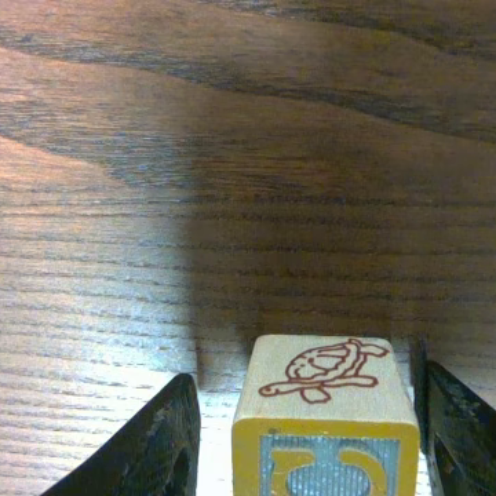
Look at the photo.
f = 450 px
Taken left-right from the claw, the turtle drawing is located 0.5 centimeters right.
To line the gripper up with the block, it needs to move 0.5 centimeters right.
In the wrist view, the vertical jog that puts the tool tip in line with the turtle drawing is 1.5 centimeters up.
